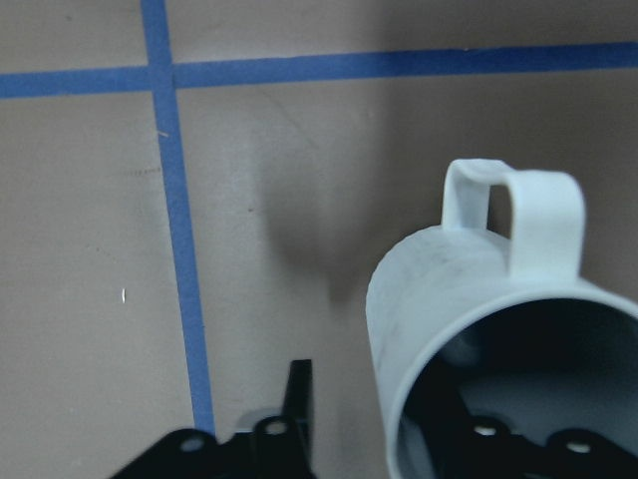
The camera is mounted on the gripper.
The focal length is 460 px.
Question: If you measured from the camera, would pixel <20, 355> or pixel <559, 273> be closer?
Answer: Pixel <559, 273>.

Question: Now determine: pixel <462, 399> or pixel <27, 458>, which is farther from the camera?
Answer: Pixel <27, 458>.

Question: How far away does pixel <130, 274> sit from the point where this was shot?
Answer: 20.8 centimeters.

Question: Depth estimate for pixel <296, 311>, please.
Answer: 21.4 centimeters.

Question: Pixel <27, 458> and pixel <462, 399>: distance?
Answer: 22.6 centimeters.

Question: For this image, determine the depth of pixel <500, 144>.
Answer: 19.5 centimeters.

